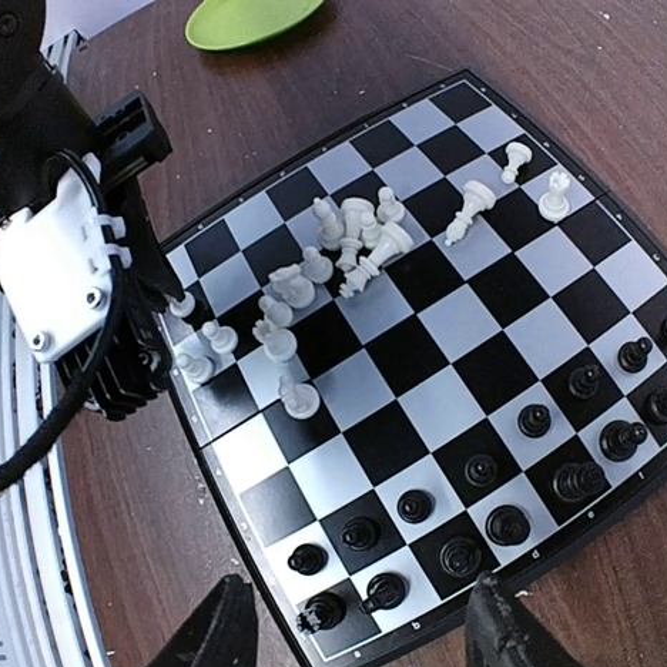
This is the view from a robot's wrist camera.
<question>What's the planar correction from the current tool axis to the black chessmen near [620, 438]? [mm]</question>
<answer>It's 118 mm to the right and 30 mm down.</answer>
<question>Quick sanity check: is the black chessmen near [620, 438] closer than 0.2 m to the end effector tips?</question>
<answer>Yes</answer>
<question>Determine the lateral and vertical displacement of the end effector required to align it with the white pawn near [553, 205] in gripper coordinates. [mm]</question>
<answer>To line the gripper up with the white pawn near [553, 205] in its own frame, it should move 108 mm to the right and 56 mm up.</answer>
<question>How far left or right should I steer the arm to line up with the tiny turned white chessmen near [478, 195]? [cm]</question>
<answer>It comes to 6.5 cm to the right.</answer>
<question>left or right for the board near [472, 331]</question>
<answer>Going by the photo, right.</answer>
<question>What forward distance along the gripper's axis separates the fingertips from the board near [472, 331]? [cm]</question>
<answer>15.6 cm ahead.</answer>
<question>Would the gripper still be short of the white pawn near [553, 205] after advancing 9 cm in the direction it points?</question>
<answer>Yes</answer>
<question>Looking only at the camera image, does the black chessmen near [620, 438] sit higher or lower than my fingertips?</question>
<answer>In the camera image, the black chessmen near [620, 438] appears higher than the fingertips.</answer>
